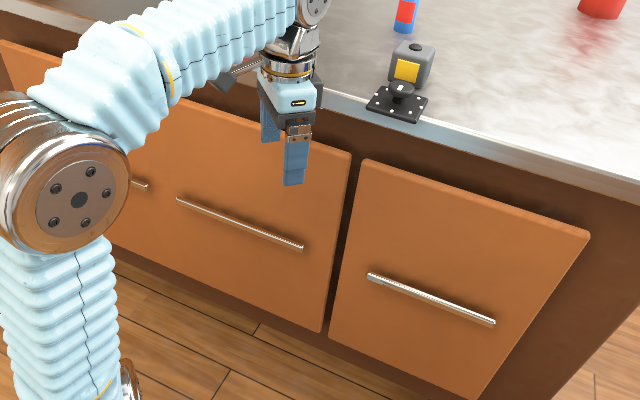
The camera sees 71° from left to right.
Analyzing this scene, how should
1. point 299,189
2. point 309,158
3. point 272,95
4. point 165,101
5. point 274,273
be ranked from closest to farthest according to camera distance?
point 165,101
point 272,95
point 309,158
point 299,189
point 274,273

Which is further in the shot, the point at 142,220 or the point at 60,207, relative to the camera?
the point at 142,220

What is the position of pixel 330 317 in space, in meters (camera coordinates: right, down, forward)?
(0.027, 0.306, 1.177)

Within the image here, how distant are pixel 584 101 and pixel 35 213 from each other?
0.816 metres

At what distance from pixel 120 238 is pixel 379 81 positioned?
89.7cm

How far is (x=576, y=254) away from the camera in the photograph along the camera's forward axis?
2.364 feet

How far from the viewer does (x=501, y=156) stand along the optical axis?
0.663 metres

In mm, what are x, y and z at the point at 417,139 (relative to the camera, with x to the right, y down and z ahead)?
(166, -103, 771)

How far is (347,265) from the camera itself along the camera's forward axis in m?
0.956

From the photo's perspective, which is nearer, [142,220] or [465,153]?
[465,153]

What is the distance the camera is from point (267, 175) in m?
0.895

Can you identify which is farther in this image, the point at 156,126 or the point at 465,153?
the point at 465,153

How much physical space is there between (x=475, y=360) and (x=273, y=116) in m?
0.721

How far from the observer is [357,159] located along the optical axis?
0.847 meters

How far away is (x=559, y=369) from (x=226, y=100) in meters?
0.886

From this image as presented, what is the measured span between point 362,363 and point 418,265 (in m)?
0.497

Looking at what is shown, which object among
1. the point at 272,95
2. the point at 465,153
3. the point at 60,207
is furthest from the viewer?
the point at 465,153

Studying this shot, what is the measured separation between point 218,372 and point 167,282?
0.375 m

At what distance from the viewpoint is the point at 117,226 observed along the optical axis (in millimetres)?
1245

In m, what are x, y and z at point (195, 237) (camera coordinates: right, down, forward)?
(-0.309, 0.093, 1.123)

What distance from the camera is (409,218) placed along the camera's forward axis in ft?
2.670

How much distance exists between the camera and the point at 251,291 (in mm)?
1164

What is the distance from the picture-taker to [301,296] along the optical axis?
1088 millimetres
